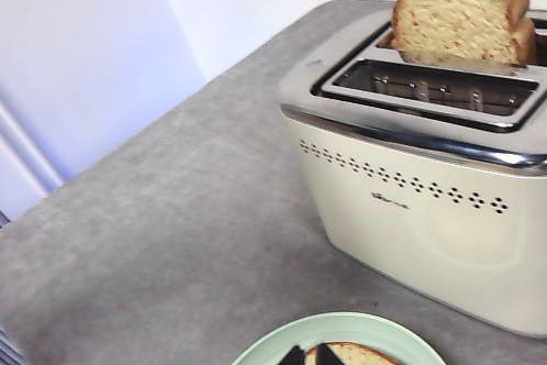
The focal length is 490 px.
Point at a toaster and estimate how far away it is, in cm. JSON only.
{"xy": [486, 184], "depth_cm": 27.6}
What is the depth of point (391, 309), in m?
0.43
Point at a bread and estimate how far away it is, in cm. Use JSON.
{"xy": [470, 19], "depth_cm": 32.2}
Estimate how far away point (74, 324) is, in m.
0.54
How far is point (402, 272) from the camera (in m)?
0.41
